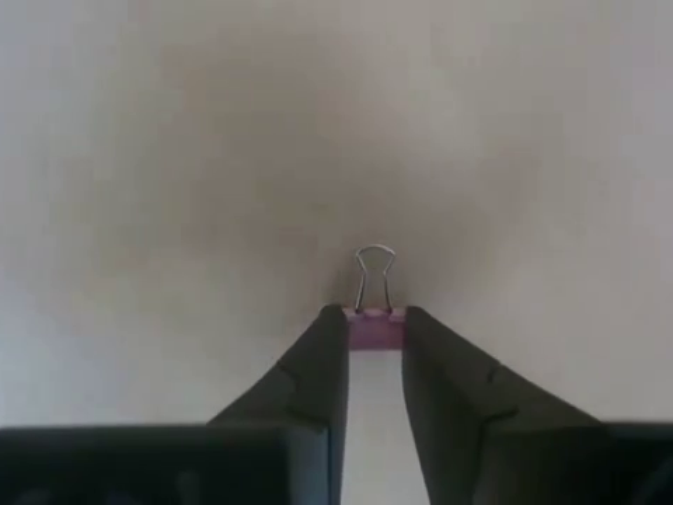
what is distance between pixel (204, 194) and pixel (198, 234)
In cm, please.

0.9

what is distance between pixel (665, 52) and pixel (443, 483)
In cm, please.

9.9

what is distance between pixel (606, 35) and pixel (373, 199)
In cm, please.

5.9

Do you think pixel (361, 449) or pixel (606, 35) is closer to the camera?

pixel (606, 35)

